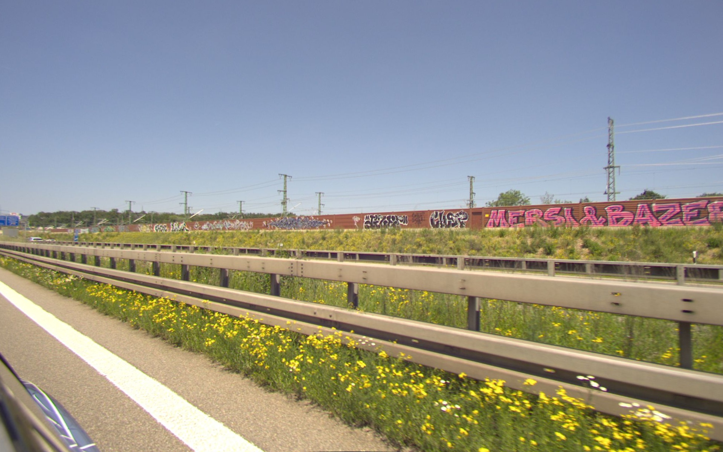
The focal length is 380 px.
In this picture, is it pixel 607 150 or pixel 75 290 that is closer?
pixel 75 290

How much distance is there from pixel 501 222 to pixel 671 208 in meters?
12.8

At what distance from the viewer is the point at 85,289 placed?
9066 millimetres

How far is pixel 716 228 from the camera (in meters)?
25.3

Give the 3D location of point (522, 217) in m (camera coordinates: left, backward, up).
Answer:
(-15.77, -35.52, 0.67)

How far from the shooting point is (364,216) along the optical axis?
159 feet

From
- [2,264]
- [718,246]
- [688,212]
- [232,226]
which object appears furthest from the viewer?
[232,226]

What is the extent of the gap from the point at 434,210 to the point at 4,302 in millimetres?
37333

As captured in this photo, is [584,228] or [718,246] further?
[584,228]

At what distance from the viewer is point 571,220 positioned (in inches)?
1288

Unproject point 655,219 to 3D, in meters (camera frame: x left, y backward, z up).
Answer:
(-22.97, -28.78, 0.40)

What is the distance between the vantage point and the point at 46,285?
10334mm

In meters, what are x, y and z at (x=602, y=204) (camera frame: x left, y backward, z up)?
(-20.48, -31.17, 1.62)

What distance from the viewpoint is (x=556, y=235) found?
103ft

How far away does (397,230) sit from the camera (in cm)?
4306

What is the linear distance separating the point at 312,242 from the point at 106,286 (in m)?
39.2

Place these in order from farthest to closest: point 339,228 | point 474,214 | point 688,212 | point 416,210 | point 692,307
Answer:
point 339,228, point 416,210, point 474,214, point 688,212, point 692,307

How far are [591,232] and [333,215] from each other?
3096cm

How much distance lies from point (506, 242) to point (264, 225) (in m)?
41.5

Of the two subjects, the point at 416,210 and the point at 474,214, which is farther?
the point at 416,210

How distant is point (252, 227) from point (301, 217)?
13.1 metres

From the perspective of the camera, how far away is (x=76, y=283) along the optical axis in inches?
368

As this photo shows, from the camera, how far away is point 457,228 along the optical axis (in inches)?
1564
